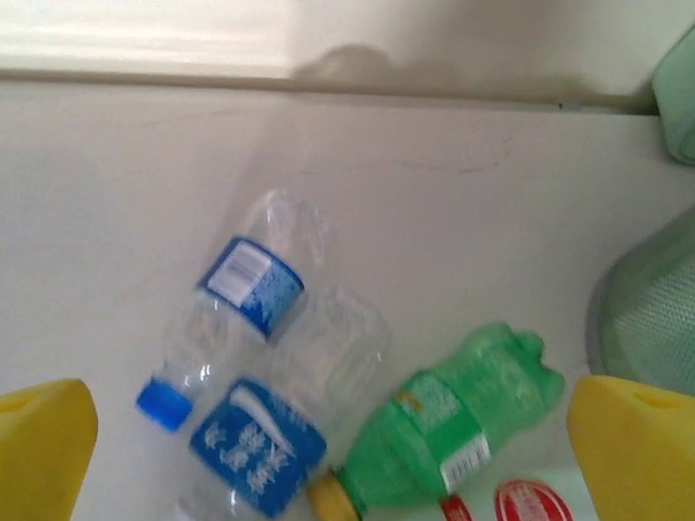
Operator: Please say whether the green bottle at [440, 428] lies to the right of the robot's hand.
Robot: Yes.
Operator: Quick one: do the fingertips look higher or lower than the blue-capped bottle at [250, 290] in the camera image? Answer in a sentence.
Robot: In the camera image, the fingertips appear lower than the blue-capped bottle at [250, 290].
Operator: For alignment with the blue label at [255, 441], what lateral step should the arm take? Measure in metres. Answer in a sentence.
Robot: The left-right offset of the blue label at [255, 441] with respect to the end effector is 0.03 metres to the left.
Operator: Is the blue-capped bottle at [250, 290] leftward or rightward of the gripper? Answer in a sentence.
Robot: The lateral correction needed for the blue-capped bottle at [250, 290] is to the left.
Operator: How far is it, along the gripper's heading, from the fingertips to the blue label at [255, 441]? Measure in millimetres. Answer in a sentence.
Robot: Moving straight along its axis, the tool tip reaches the level of the blue label at [255, 441] after 100 millimetres.
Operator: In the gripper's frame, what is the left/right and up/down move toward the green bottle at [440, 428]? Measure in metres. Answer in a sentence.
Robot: Aligning the claw with the green bottle at [440, 428] in the gripper's frame takes 0.06 metres to the right and 0.14 metres down.
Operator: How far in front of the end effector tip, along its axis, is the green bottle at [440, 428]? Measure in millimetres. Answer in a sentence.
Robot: Projected onto the approach axis, the distance from the fingertips to the green bottle at [440, 428] comes to 114 millimetres.
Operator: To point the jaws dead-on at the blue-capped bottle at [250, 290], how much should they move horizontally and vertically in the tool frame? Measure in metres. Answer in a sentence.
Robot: The in-plane displacement from the gripper axis to the blue-capped bottle at [250, 290] amounts to 0.04 metres to the left and 0.09 metres down.
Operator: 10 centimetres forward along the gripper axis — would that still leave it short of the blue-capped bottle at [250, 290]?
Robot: Yes.
